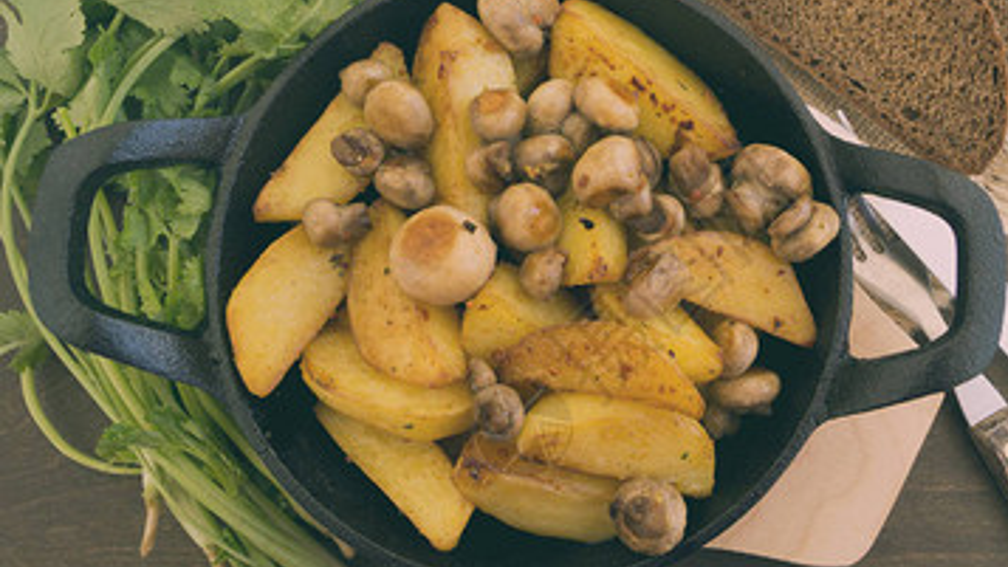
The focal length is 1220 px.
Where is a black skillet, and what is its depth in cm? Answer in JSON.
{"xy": [292, 404], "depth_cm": 39.8}
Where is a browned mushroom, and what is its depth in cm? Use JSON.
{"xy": [648, 514], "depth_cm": 35.8}
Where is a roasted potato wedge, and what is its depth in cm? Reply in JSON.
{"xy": [453, 94], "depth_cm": 37.5}
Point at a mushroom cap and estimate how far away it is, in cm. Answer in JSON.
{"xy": [441, 255], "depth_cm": 34.6}
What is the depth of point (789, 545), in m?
0.465
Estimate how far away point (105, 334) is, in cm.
36.0
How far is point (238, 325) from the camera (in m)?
0.367
